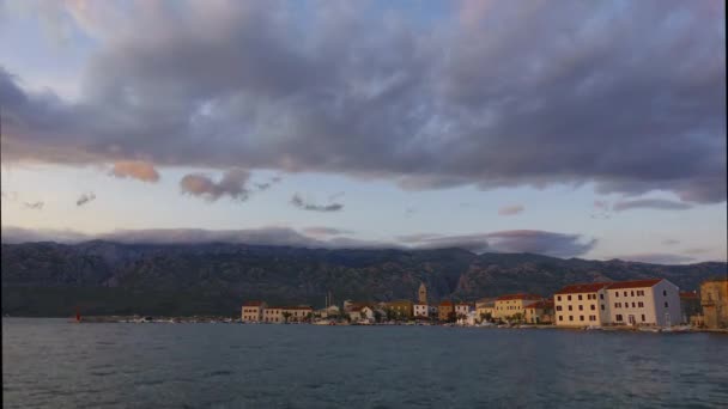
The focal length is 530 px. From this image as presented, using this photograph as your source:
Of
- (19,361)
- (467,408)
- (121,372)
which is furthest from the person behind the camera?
(19,361)

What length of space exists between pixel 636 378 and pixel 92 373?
55.7m

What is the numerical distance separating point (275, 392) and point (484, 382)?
19.6 metres

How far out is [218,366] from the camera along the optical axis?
6456 centimetres

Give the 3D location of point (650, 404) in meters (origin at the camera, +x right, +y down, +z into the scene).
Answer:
(20.77, 14.53, 38.44)

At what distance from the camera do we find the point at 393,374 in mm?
56188

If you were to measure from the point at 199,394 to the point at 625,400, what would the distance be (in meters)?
33.6

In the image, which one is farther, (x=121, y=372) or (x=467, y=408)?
(x=121, y=372)

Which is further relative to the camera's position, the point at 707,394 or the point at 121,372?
the point at 121,372

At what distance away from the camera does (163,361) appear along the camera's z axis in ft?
230

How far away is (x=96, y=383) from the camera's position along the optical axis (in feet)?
164

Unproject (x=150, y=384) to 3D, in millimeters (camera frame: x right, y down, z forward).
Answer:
(-19720, 16627, 48969)

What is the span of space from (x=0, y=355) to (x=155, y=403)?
37.2 metres

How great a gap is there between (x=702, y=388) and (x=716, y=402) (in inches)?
257

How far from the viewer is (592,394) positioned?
43000mm

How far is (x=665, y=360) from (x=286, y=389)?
47100 mm

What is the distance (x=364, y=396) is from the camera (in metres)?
43.0

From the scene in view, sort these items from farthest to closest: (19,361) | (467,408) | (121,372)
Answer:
(19,361) > (121,372) > (467,408)

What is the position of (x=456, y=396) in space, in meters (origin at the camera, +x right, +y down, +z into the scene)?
(7.46, 15.45, 42.66)

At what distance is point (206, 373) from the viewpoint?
57219 millimetres

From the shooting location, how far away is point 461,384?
160 feet

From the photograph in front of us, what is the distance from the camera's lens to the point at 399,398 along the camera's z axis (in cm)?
4209
